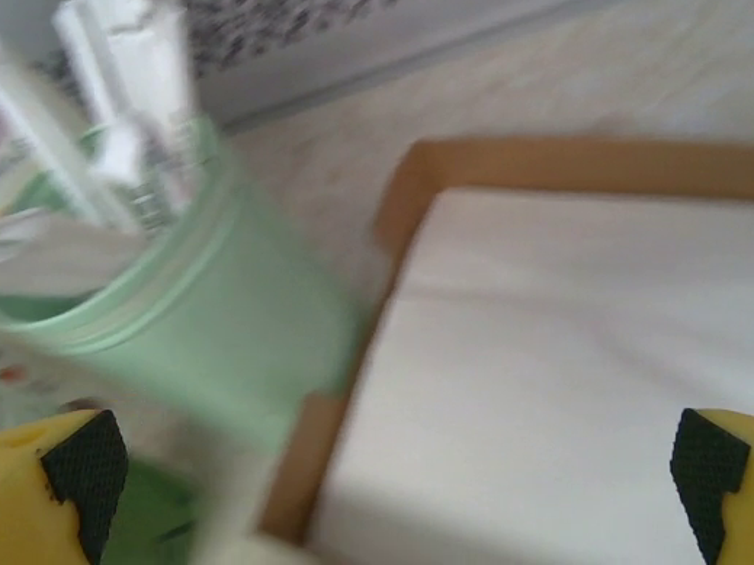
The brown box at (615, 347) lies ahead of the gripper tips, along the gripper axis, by 135 mm.
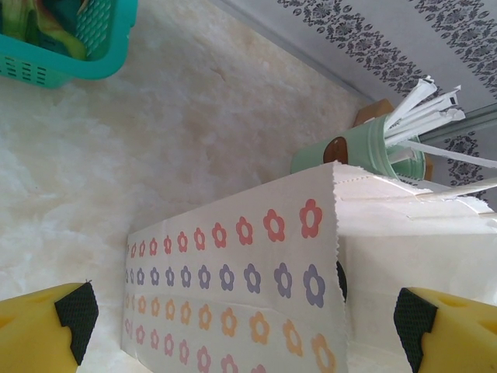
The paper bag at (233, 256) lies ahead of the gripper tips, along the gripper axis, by 56 mm.
